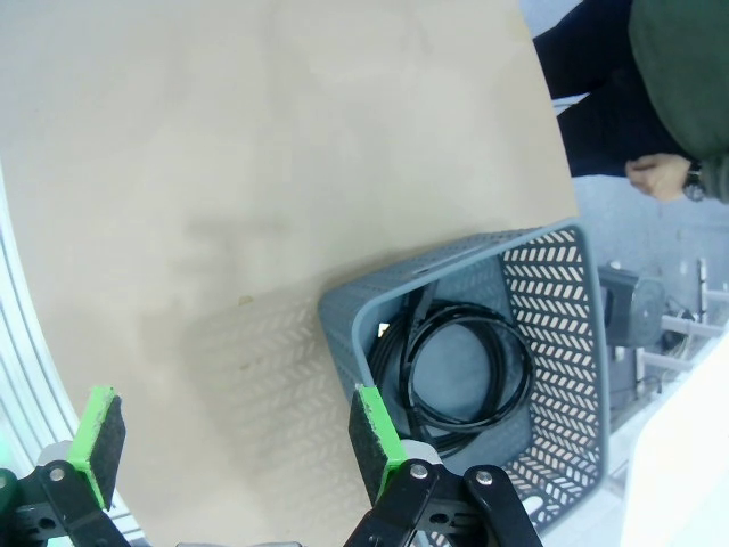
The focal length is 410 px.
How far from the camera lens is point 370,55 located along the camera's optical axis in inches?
14.29

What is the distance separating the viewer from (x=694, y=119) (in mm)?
426

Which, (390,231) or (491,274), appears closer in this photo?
(390,231)

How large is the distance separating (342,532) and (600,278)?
129.7cm

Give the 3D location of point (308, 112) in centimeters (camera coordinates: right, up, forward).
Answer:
(-5.1, 15.2, 34.9)

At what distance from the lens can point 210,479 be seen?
13.63 inches

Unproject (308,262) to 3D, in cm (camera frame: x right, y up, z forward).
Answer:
(-5.0, 1.6, 36.2)

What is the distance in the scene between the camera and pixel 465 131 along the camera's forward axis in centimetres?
40.4

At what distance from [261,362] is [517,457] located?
13.51 inches

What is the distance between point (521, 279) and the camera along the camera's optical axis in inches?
16.34

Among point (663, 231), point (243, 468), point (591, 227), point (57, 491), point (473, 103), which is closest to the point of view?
point (57, 491)

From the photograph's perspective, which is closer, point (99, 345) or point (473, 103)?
point (99, 345)

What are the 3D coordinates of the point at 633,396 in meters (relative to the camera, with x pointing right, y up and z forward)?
(1.380, -0.588, 1.743)

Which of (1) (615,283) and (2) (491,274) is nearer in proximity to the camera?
(2) (491,274)

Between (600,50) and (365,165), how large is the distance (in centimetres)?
54.3

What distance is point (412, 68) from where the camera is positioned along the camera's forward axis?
379 millimetres

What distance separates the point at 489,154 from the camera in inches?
16.38

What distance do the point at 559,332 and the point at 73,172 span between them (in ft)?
1.579

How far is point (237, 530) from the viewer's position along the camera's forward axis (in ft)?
1.174

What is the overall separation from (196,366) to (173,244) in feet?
0.352

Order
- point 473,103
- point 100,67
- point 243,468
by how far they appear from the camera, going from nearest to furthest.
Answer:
1. point 100,67
2. point 243,468
3. point 473,103

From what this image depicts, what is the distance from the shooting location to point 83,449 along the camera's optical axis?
8.6cm

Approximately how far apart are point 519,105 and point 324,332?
1.102ft
